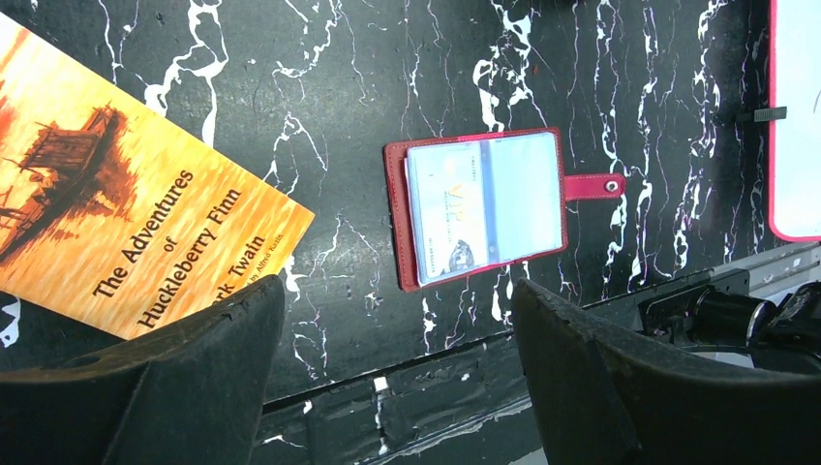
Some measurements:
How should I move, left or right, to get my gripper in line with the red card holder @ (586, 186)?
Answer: Right.
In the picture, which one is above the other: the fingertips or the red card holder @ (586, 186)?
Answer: The red card holder @ (586, 186).
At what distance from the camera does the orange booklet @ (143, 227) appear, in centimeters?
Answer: Approximately 20.7 centimetres.
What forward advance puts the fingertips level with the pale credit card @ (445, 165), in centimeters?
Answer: Approximately 14.4 centimetres.
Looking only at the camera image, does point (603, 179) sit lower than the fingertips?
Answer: No.
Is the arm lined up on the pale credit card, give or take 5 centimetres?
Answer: No.
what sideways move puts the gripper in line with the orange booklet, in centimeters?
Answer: Left by 12.7 centimetres.
